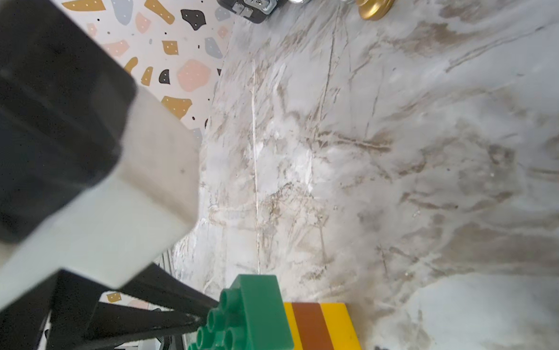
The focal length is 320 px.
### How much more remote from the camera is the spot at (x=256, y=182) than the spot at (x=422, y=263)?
19 cm

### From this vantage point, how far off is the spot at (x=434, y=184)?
15 cm

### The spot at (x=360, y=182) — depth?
20 cm

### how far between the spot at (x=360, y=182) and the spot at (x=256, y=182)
16 cm

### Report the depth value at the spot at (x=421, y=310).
14 cm

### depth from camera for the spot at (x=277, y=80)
34 cm

